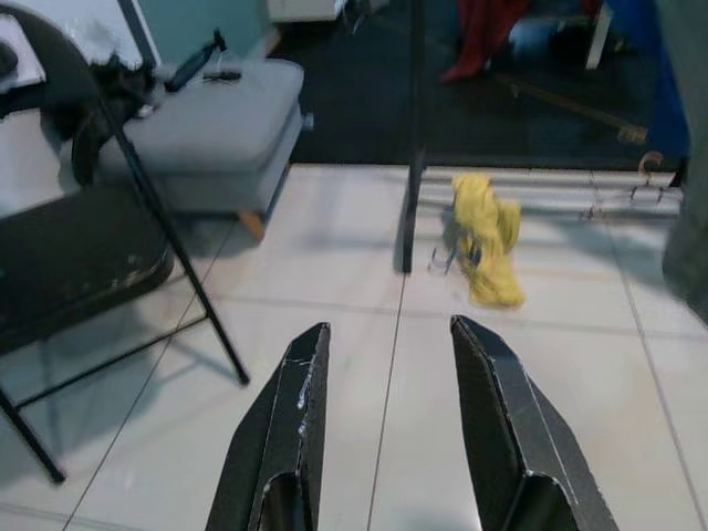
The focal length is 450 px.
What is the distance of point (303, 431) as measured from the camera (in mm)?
74

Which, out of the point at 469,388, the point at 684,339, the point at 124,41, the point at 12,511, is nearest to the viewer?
the point at 469,388

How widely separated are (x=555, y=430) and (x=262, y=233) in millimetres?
1113

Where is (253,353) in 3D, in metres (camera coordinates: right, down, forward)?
(-0.216, 0.185, 0.918)

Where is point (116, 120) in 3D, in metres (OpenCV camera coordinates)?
(-0.408, -0.242, 0.749)

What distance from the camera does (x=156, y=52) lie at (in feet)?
4.324

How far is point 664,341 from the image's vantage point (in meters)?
0.882

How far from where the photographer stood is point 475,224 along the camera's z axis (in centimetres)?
99.8

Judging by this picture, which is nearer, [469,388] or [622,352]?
[469,388]

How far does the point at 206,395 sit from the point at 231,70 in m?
0.801

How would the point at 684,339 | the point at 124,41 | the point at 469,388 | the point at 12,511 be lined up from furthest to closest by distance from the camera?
the point at 124,41
the point at 684,339
the point at 12,511
the point at 469,388

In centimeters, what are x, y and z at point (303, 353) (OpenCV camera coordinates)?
(-1.2, 1.9, 9.4)

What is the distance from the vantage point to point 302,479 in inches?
2.69

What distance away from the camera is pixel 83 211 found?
2.516 ft

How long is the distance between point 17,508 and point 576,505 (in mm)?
949

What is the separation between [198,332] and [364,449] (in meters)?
0.435

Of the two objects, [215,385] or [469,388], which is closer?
[469,388]

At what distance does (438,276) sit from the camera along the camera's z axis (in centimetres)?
101.7

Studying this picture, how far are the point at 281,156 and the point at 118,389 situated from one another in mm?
636

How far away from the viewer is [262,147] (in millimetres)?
955

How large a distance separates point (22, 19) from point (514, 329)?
963mm

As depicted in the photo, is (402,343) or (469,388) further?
(402,343)

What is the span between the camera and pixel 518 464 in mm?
69
